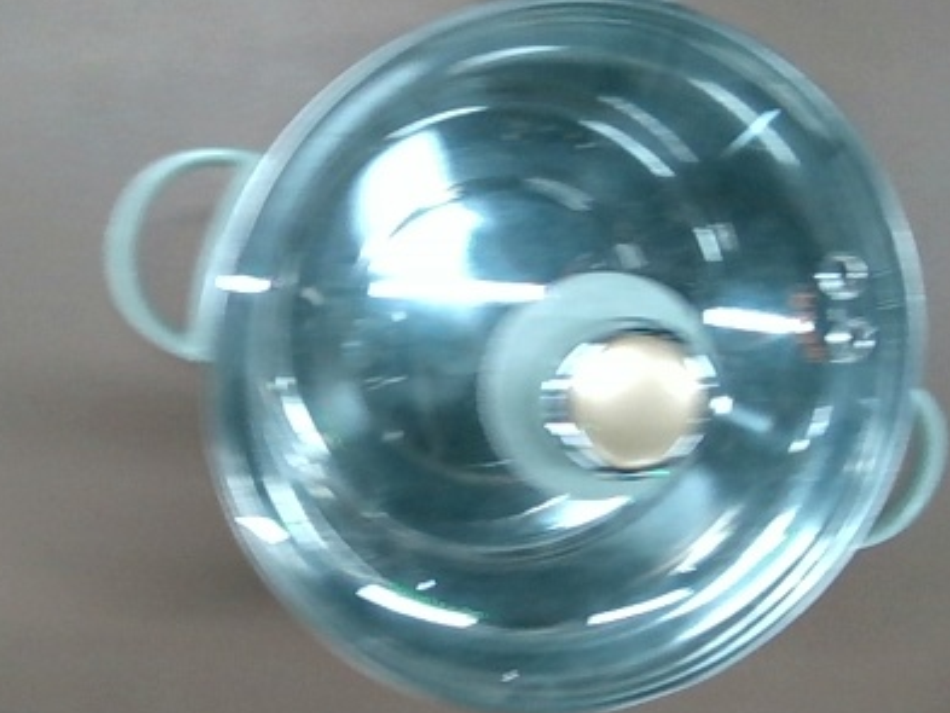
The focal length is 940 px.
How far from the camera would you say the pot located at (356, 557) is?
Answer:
35.4 centimetres
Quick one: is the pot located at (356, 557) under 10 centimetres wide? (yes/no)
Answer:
no
